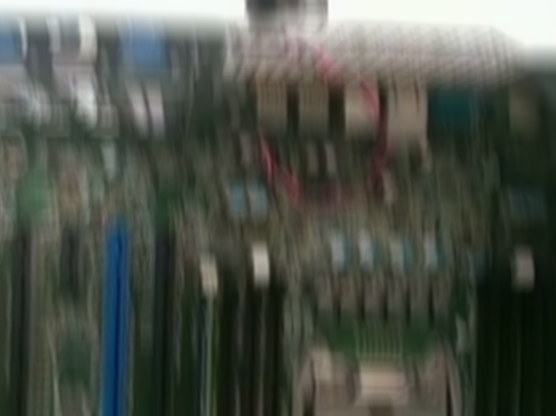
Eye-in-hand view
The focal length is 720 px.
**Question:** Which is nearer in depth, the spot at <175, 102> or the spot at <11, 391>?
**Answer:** spot at <175, 102>

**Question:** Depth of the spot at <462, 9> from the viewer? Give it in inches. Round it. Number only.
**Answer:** 7

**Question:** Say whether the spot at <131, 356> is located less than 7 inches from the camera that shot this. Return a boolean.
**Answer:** False

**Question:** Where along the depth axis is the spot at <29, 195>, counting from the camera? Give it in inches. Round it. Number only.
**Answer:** 12

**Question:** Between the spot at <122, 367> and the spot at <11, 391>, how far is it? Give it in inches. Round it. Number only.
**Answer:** 2

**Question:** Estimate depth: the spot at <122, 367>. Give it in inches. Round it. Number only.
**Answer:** 12

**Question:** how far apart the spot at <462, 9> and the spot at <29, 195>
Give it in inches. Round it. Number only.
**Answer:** 8

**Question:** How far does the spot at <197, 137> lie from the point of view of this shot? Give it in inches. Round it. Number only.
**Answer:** 13

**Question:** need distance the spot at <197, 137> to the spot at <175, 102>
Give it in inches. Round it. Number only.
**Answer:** 3

